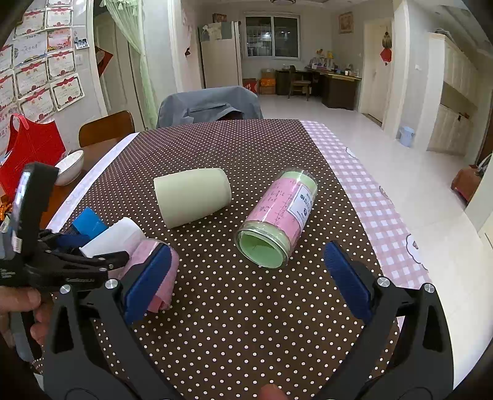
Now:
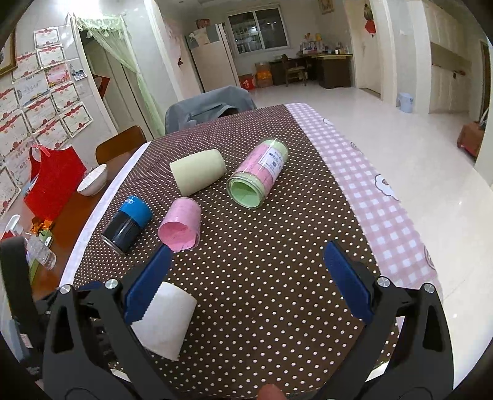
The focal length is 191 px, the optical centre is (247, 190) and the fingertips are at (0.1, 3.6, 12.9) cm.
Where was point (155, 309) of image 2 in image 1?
out of view
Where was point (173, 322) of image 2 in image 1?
out of view
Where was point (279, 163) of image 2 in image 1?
[309, 209]
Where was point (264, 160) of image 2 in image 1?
[294, 207]
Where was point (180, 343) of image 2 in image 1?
out of view
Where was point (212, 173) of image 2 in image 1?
[211, 203]
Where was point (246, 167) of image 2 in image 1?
[267, 213]
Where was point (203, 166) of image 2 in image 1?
[201, 191]
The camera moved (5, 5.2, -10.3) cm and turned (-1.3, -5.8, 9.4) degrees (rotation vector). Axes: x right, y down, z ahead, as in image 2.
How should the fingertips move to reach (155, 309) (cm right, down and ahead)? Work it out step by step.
Same point in image 1: out of view, so can't triangulate
Depth by eye ≈ 16.1 cm
Right of the camera ≈ -10.1 cm
Down from the camera ≈ 13.1 cm
Offset = (right, down, depth) − fingertips = (-10.1, 13.1, 16.1) − (0.1, 3.6, 12.9) = (-10.2, 9.5, 3.2) cm
Would the fingertips close on that exact spot? no
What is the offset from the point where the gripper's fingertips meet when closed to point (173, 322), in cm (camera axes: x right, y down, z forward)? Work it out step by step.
Same point in image 1: out of view, so can't triangulate
Depth by eye ≈ 15.9 cm
Right of the camera ≈ -8.2 cm
Down from the camera ≈ 14.4 cm
Offset = (right, down, depth) − fingertips = (-8.2, 14.4, 15.9) − (0.1, 3.6, 12.9) = (-8.3, 10.8, 3.0) cm
Would the fingertips close on that exact spot? no
